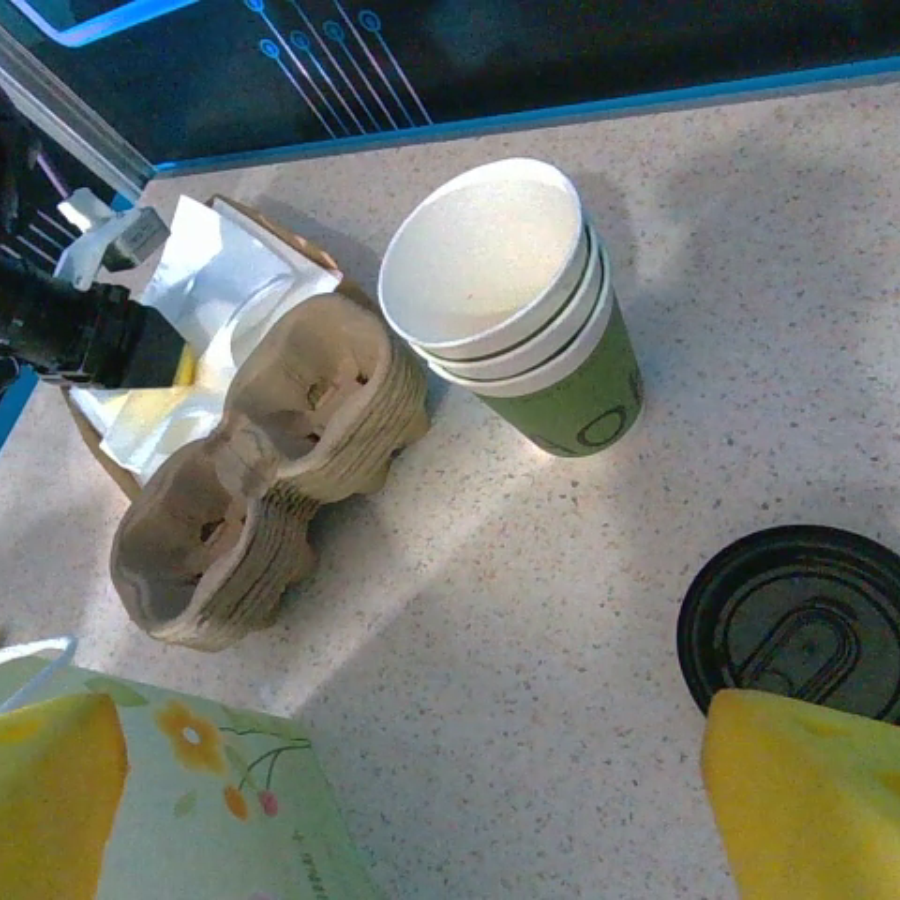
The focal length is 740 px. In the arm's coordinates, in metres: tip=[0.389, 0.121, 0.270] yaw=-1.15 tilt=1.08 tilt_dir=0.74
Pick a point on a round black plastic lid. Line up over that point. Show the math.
Round black plastic lid: pixel (812, 614)
Where the gripper would land: (737, 834)
Offset right in the picture ≈ 0.048 m
Offset up in the picture ≈ 0.072 m
Picture right, in the arm's axes = (cos(yaw), sin(yaw)) = (cos(-1.15), sin(-1.15)) = (0.408, -0.913)
Picture up, in the arm's axes = (-sin(yaw), cos(yaw)) = (0.913, 0.408)
Move = offset right · picture right + offset up · picture up = 0.048 · (0.408, -0.913) + 0.072 · (0.913, 0.408) = (0.085, -0.014) m
Goal = tip + move = (0.389, 0.121) + (0.085, -0.014) = (0.474, 0.107) m
Length of the move = √(0.085² + (-0.014)²) = 0.086 m
Already lined up (within 0.02 m)? 0.086 ≥ 0.02, so no
